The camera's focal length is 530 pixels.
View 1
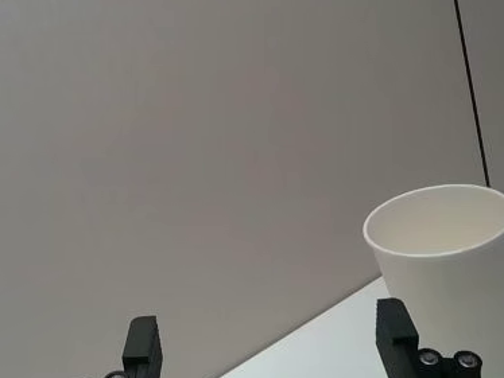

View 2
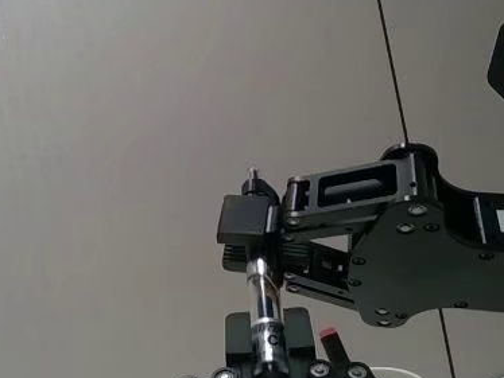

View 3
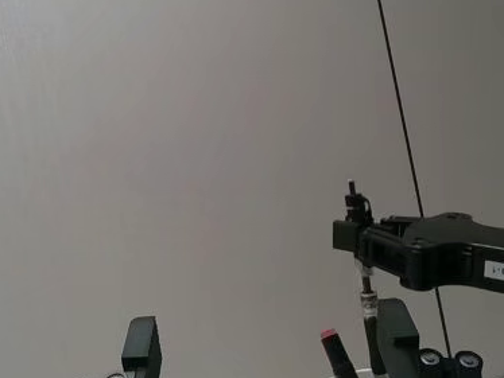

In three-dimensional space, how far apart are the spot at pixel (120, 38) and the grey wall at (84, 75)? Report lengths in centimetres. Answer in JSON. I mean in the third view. {"answer_cm": 4.3}
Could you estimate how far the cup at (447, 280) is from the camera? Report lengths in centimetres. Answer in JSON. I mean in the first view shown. {"answer_cm": 28.5}
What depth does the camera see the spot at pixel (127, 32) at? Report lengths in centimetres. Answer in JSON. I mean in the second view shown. {"answer_cm": 41.8}
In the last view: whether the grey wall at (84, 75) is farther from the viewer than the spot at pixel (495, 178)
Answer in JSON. {"answer": false}
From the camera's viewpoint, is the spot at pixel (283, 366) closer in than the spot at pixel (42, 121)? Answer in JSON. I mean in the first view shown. {"answer": false}
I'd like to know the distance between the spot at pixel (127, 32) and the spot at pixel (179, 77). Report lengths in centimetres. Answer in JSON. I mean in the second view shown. {"answer_cm": 5.5}
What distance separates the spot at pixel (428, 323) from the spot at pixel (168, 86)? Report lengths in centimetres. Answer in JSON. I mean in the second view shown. {"answer_cm": 34.7}
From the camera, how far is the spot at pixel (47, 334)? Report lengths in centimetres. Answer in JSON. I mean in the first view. {"answer_cm": 34.6}
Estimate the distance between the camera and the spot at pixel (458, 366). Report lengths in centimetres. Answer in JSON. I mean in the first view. {"answer_cm": 15.9}
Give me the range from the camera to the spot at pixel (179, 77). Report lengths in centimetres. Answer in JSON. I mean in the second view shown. {"answer_cm": 43.6}
